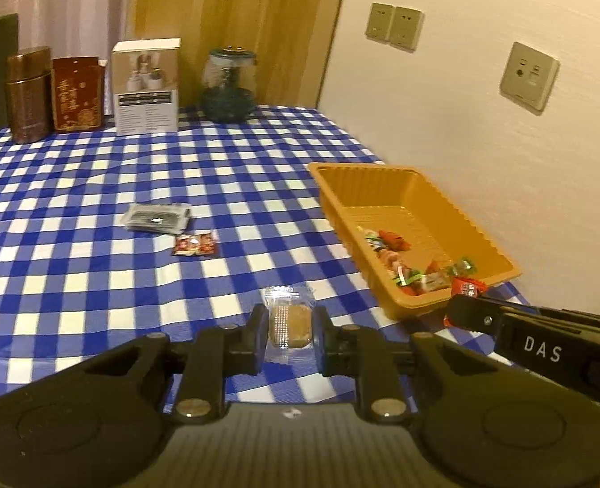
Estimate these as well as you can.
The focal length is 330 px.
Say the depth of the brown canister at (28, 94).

44.6 cm.

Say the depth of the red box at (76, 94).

51.2 cm.

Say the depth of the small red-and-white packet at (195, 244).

38.2 cm.

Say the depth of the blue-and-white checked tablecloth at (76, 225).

37.3 cm.

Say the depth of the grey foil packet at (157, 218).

39.2 cm.

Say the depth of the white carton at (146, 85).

54.3 cm.

